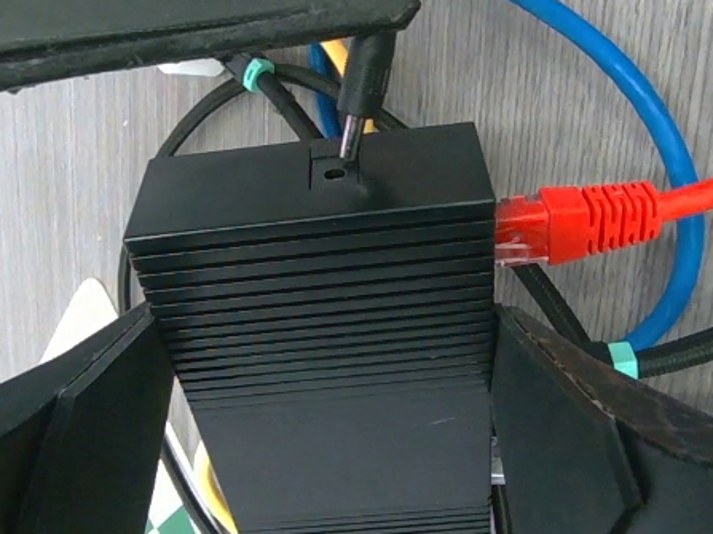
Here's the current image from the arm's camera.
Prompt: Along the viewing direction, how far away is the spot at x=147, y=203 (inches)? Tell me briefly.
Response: The camera is 5.0 inches from the spot at x=147, y=203.

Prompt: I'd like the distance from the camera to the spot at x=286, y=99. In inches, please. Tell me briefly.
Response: Roughly 9.1 inches.

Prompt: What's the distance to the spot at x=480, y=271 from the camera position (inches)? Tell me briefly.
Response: Roughly 4.9 inches from the viewpoint.

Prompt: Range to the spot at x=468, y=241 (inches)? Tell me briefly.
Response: I'd estimate 4.7 inches.

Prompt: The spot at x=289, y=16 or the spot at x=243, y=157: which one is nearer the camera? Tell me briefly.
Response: Closer: the spot at x=289, y=16

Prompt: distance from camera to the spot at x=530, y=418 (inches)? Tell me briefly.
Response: I'd say 4.4 inches.

